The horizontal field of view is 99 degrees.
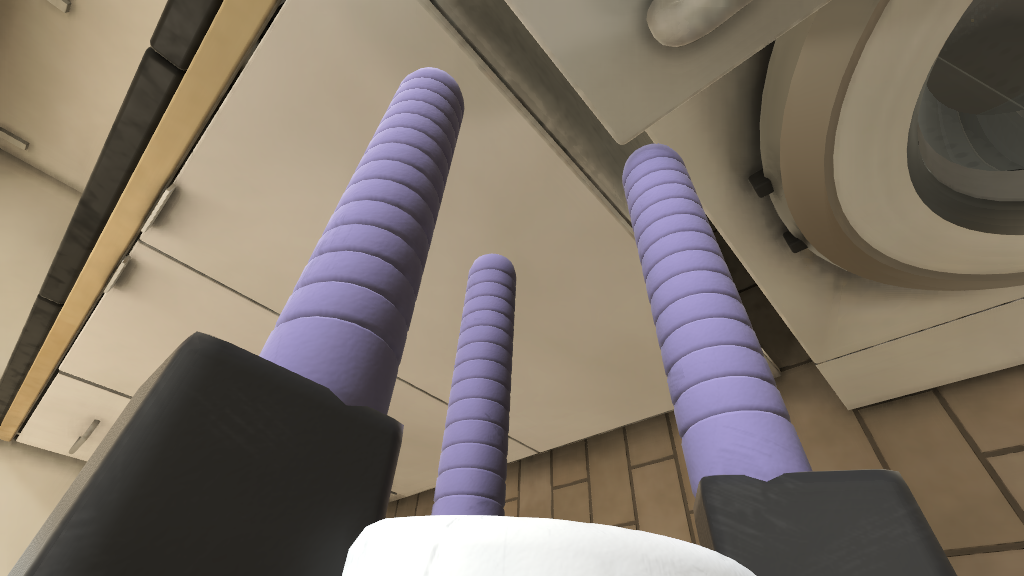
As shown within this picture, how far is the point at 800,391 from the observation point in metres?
0.755

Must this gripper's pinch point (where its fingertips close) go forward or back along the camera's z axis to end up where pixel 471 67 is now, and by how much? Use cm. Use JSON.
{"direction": "forward", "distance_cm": 21.1}

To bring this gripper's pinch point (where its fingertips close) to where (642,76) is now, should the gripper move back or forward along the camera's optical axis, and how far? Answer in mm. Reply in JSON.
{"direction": "forward", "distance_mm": 21}

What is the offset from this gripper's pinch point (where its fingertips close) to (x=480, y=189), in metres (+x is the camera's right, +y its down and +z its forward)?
(-0.035, -0.062, 0.293)

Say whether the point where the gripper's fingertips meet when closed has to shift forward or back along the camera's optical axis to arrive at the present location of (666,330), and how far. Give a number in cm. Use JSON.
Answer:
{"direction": "back", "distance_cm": 5.3}

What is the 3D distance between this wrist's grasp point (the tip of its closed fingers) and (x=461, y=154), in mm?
285

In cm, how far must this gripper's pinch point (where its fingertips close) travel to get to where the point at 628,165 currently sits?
3.2

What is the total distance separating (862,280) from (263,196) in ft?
2.097

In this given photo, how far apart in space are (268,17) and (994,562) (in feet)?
3.042

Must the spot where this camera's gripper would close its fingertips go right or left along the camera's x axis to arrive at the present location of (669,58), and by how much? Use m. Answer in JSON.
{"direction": "right", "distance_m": 0.050}

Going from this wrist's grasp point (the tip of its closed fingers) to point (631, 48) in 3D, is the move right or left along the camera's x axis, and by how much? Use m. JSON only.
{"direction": "right", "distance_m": 0.036}

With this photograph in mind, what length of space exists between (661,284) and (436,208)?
47mm

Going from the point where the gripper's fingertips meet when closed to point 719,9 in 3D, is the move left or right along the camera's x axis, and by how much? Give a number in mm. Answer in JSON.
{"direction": "right", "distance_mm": 52}

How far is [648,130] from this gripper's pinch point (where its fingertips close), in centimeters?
27.8

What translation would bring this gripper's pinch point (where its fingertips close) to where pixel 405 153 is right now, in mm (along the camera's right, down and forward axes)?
(-24, 9, -56)

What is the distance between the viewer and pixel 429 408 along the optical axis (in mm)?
752

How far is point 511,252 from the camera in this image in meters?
0.487

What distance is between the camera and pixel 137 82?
375 millimetres

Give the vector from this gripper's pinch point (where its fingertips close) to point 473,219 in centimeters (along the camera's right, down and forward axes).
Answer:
(-4.4, -3.7, 32.0)

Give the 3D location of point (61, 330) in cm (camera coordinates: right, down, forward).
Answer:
(-64.4, 6.1, 63.5)
